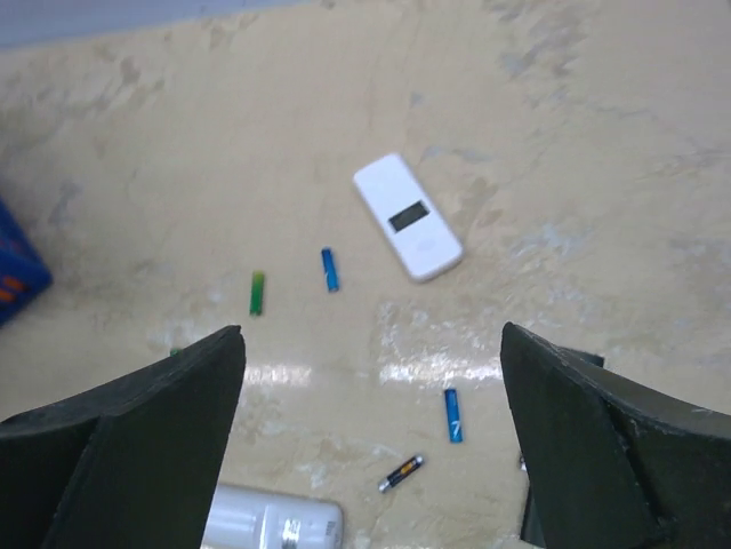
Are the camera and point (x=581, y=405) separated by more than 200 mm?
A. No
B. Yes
A.
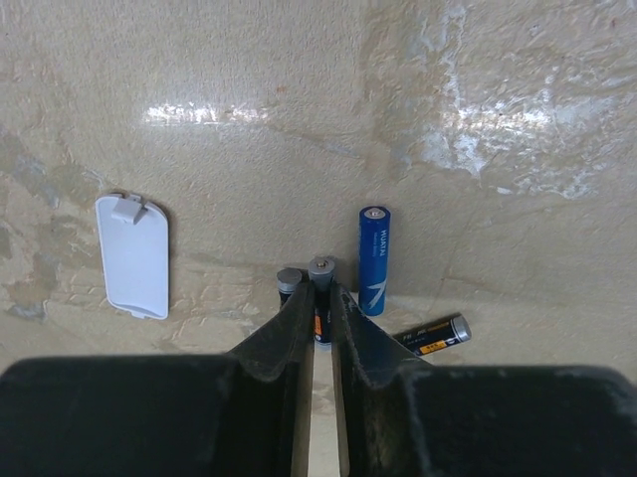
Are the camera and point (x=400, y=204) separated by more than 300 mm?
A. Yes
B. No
B.
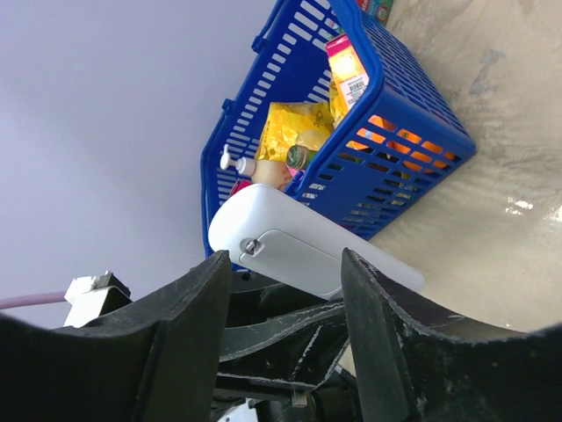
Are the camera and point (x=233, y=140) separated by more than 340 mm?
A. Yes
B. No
A.
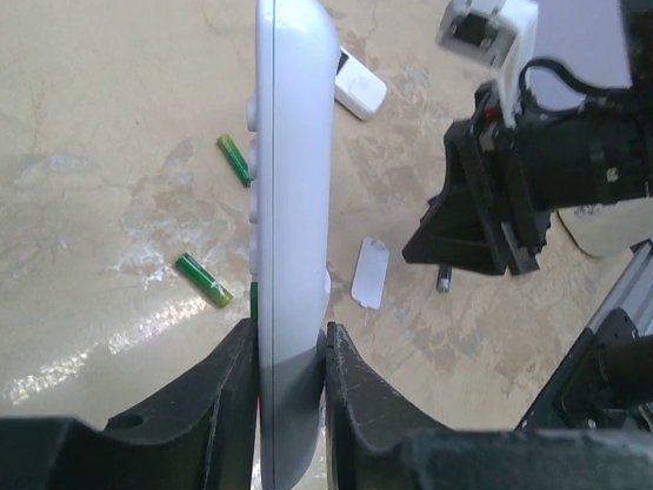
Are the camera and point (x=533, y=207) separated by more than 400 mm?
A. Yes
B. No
B.
